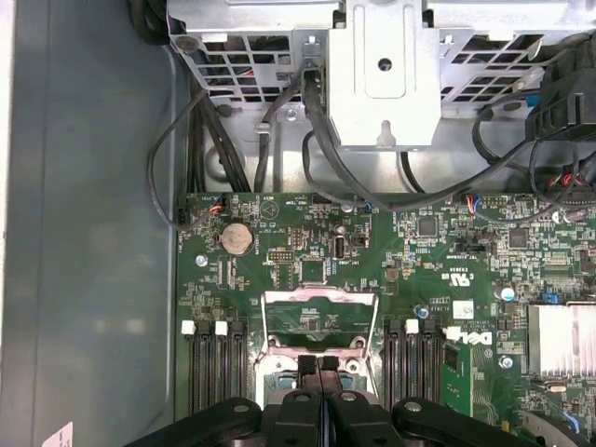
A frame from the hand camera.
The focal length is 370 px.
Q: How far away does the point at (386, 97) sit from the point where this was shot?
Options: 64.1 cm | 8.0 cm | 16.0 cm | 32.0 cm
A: 16.0 cm
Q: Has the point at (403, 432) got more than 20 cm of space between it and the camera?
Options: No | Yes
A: No
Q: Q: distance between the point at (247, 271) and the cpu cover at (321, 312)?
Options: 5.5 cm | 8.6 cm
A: 5.5 cm
